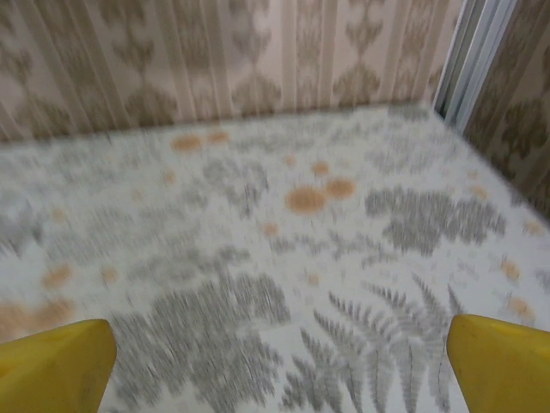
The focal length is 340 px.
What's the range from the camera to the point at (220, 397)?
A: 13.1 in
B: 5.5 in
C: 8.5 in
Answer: C: 8.5 in
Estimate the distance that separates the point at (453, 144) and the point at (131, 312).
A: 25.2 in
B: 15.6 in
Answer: B: 15.6 in
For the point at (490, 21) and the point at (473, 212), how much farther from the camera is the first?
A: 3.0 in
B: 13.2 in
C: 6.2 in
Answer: A: 3.0 in
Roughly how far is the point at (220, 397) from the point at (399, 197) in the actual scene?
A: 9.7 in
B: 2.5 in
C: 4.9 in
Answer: A: 9.7 in
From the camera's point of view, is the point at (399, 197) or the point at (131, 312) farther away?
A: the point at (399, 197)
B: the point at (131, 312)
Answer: A: the point at (399, 197)
